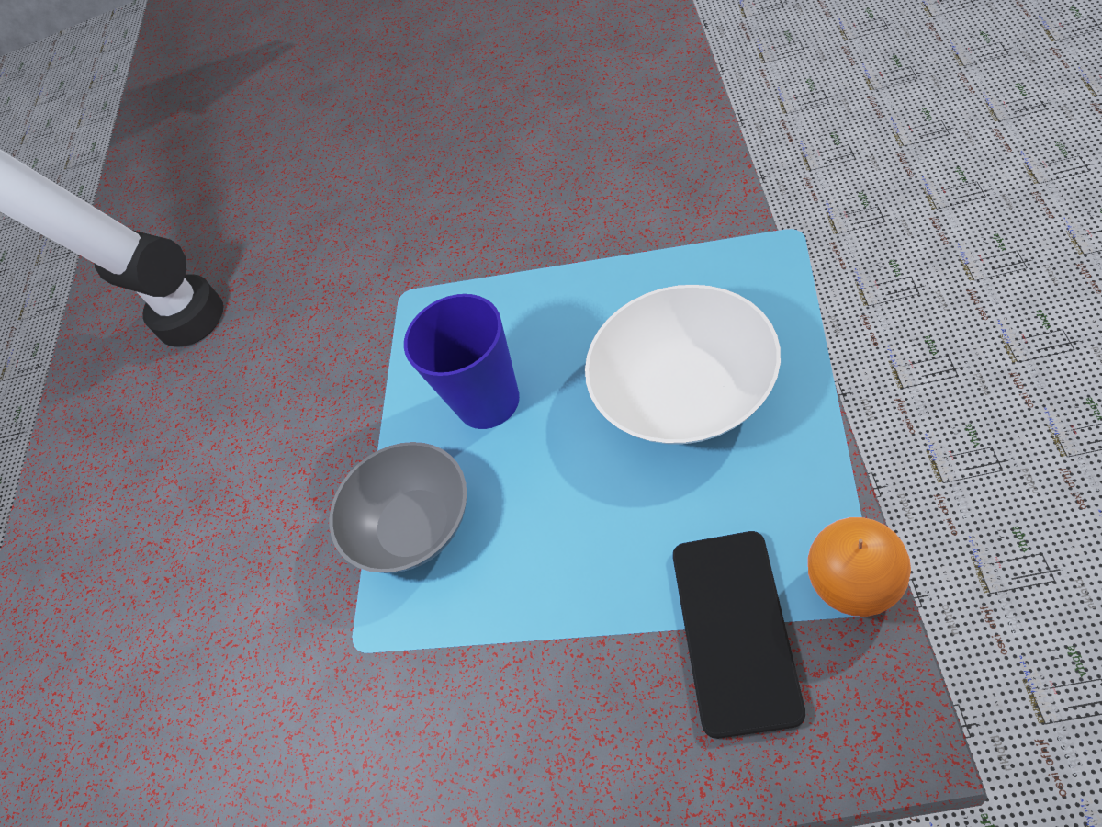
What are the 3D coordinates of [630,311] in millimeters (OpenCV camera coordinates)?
(68, -87, 765)

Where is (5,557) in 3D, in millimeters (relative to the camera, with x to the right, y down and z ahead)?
(-507, 133, 833)

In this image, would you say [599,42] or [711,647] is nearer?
[711,647]

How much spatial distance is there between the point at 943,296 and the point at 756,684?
4.853ft

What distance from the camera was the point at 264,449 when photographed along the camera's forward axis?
83.0 centimetres

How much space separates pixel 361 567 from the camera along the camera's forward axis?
0.692 metres

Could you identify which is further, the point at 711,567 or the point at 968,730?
the point at 968,730

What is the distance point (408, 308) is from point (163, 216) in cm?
38.8

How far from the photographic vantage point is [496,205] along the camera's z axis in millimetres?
936

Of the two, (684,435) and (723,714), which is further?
(684,435)

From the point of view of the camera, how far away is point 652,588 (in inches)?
26.21

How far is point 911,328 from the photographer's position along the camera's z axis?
1.827 metres

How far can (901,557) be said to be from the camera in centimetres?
58.3

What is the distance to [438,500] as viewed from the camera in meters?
0.748

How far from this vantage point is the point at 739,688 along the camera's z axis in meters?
0.604

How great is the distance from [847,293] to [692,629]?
56.84 inches

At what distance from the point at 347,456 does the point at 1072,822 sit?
120.3 centimetres
